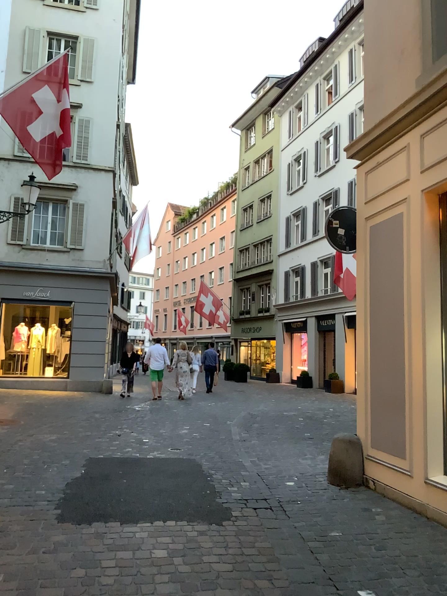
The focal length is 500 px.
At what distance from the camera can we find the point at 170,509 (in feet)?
13.2

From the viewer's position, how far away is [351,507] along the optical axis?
418 cm

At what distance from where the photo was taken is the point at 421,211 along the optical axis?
444 centimetres

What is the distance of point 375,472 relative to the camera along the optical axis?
15.5 feet

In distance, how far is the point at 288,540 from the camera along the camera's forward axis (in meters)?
3.54

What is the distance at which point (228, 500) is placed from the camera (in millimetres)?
4281

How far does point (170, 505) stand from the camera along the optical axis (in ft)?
13.5

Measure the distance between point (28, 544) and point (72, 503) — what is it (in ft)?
2.81

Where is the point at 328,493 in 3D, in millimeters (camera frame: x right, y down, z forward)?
(957, 1830, 4488)

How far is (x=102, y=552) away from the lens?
127 inches

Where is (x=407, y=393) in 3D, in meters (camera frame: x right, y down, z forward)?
(1.64, 0.90, 4.38)

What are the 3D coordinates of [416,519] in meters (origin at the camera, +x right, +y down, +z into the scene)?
(1.56, 1.82, 3.97)

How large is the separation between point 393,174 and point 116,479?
13.2ft

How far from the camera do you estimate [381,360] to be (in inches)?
192
